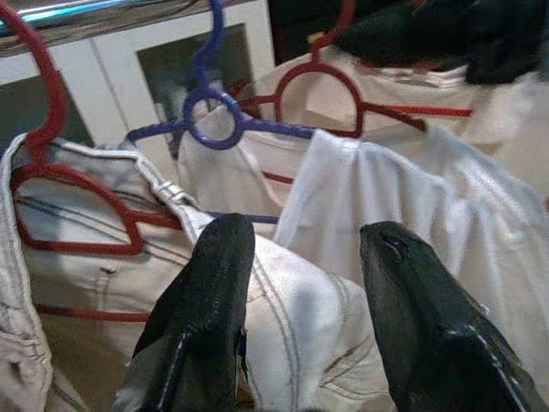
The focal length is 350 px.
Tell me the distance from the viewpoint to the spot at (x=390, y=184). Reply in plain English. 216 mm.
please estimate depth for the spot at (x=295, y=113)
Reply in plain English. Roughly 356 mm.
Estimate the camera's range to the spot at (x=318, y=326). Reply in plain English. Depth: 181 mm.
What's the distance from my viewpoint to the spot at (x=28, y=189)? Reply in plain English. Depth: 184 mm.
What's the range from the camera to the spot at (x=256, y=40)? Reply in plain English. It's about 744 mm away.
